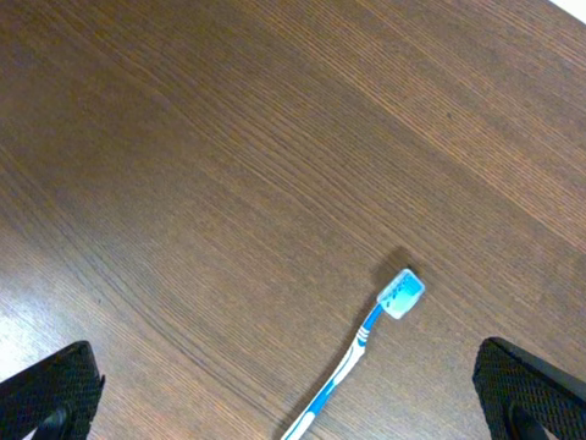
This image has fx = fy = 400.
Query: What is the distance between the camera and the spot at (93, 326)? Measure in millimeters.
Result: roughly 349 mm
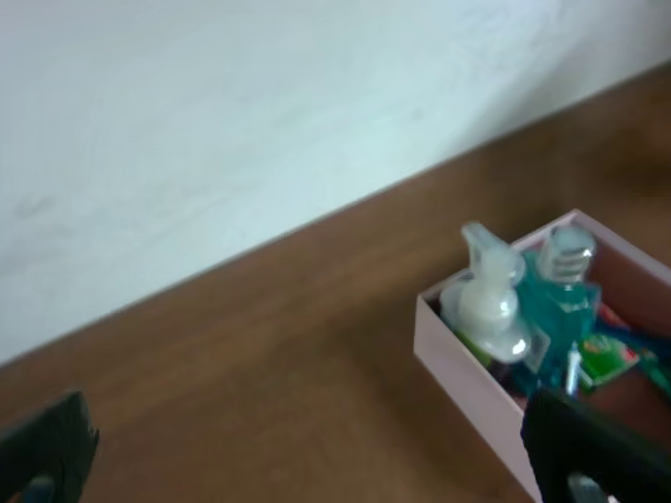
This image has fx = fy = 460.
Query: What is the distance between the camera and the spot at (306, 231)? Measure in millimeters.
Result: roughly 616 mm
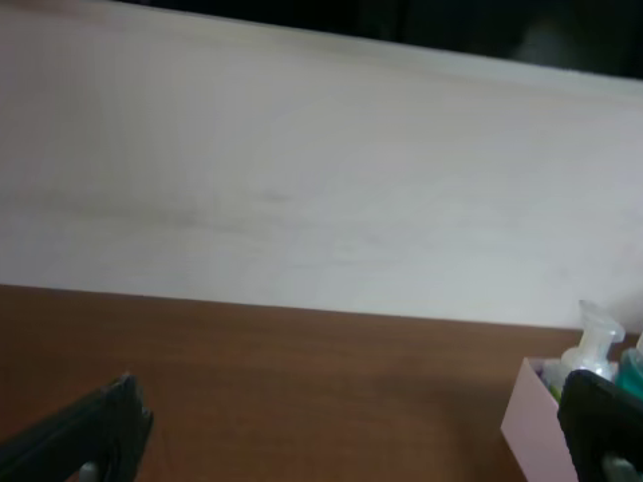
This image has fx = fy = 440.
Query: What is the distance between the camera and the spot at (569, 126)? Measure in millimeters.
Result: roughly 583 mm
